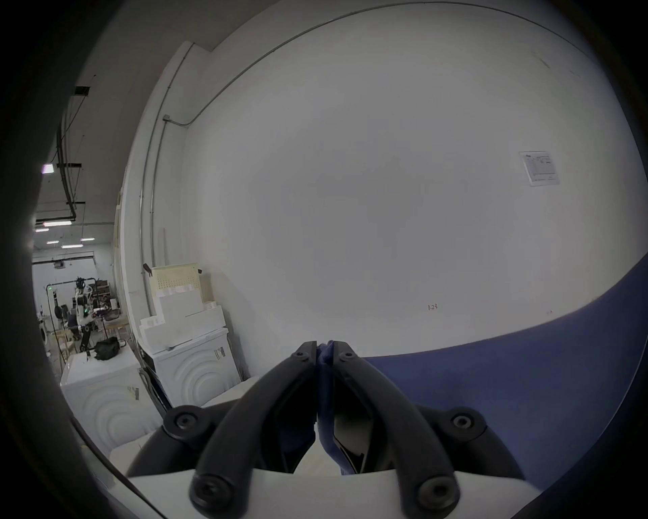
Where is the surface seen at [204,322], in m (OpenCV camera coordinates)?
(-0.781, 0.406, 1.047)

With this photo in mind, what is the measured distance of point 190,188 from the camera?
4.960 feet

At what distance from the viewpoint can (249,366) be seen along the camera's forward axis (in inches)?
49.26

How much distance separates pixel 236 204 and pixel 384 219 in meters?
0.951

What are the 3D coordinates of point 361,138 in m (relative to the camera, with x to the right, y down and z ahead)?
(0.168, -0.555, 0.750)

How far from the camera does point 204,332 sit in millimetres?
1019

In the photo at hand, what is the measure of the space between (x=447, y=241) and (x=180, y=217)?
2269 mm

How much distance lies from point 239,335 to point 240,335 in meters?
0.017

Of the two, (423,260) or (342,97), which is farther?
(342,97)

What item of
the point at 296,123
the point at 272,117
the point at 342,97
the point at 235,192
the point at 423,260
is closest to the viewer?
the point at 423,260

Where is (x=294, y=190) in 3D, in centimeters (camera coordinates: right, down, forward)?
(-15.3, -35.8, 93.3)

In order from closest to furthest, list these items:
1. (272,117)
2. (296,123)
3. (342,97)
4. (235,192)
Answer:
(342,97) → (296,123) → (272,117) → (235,192)

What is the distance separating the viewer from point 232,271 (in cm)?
121.9

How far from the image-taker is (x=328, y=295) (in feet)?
2.927

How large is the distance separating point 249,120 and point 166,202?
1238 mm

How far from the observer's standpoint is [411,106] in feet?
2.035

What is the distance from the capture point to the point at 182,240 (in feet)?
5.372

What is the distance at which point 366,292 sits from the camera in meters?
0.806

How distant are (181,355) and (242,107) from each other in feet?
5.908

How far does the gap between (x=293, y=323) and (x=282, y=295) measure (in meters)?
0.167

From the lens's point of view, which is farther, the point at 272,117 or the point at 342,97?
the point at 272,117

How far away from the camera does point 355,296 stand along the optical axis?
0.829m

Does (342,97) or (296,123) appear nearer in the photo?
(342,97)
